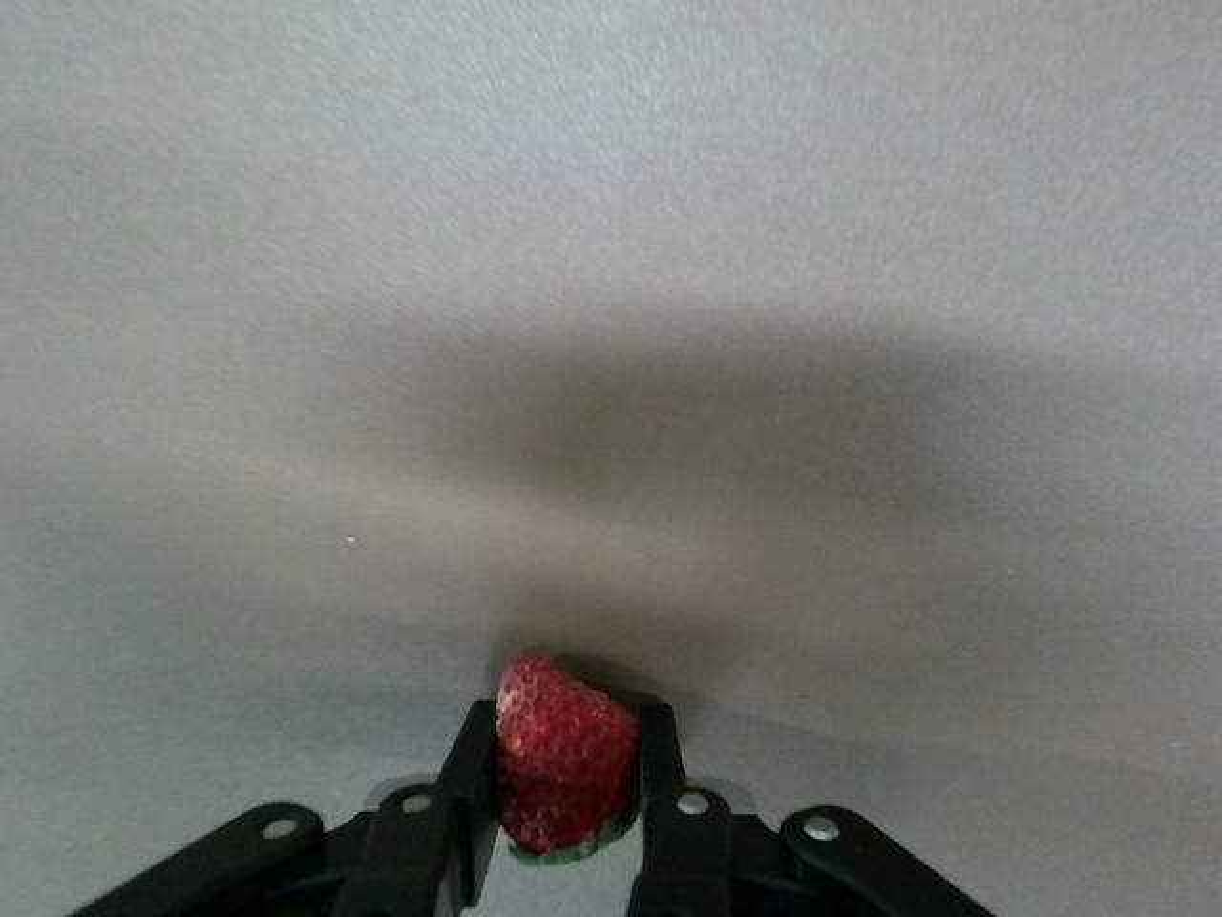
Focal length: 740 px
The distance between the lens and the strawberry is 13.6 centimetres.
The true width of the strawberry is 2.6 centimetres.
